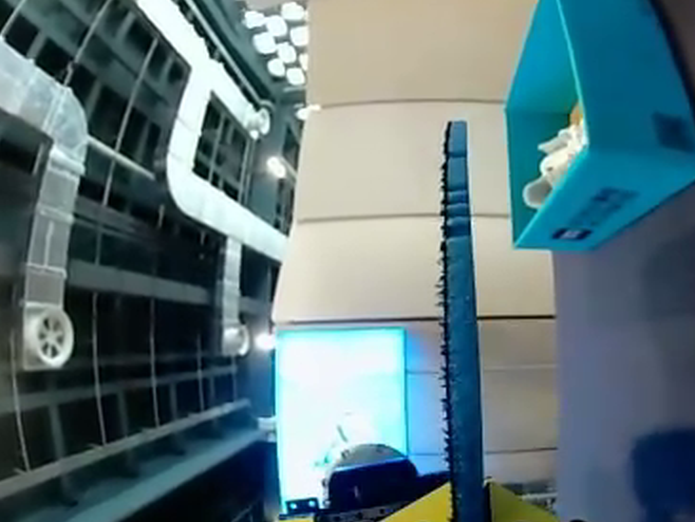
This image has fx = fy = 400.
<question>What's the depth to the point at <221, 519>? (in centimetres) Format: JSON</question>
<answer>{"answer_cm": 558.5}</answer>
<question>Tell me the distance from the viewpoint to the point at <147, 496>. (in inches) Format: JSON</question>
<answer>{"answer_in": 168.6}</answer>
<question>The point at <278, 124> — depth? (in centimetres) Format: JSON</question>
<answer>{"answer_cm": 666.8}</answer>
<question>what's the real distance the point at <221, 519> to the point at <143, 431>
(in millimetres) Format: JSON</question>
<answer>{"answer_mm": 2124}</answer>
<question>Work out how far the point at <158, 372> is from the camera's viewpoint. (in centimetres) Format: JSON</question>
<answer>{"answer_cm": 533.6}</answer>
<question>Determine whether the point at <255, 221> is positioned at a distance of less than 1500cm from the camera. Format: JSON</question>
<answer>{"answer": true}</answer>
